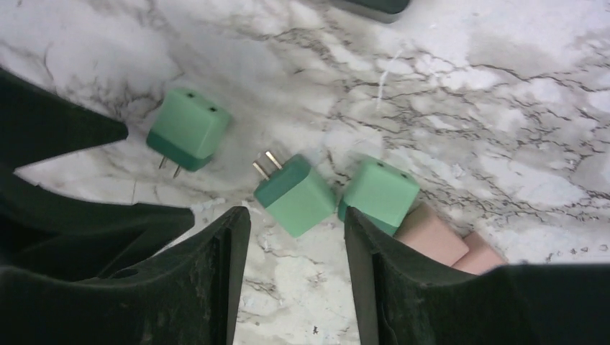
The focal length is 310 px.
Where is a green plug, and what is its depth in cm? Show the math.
Pixel: (187, 131)
Edges: (172, 160), (203, 97)
Apparent size = √((203 − 172)² + (160 − 97)²) = 70 px
Physical size ≈ 4.9 cm
Depth = focal length × physical size ÷ apparent size = 310 × 4.9 ÷ 70 = 21.7 cm
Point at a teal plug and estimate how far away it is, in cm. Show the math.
Pixel: (382, 190)
Edges: (349, 184), (406, 212)
Apparent size = √((406 − 349)² + (212 − 184)²) = 64 px
Physical size ≈ 4.2 cm
Depth = focal length × physical size ÷ apparent size = 310 × 4.2 ÷ 64 = 20.3 cm
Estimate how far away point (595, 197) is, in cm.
21.3
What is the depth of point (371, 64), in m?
0.205
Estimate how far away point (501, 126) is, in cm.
20.7
